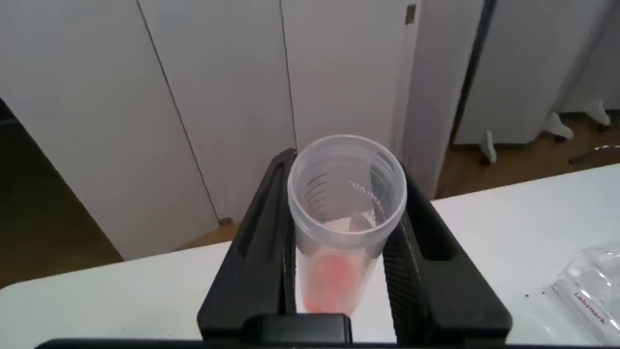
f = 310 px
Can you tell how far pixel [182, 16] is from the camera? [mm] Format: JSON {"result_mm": 909}
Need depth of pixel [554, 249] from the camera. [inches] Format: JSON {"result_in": 16.7}
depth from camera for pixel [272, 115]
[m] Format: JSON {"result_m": 1.175}
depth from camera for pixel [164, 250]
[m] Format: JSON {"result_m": 1.363}
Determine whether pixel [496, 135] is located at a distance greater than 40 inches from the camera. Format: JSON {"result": true}
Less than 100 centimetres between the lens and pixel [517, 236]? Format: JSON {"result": true}
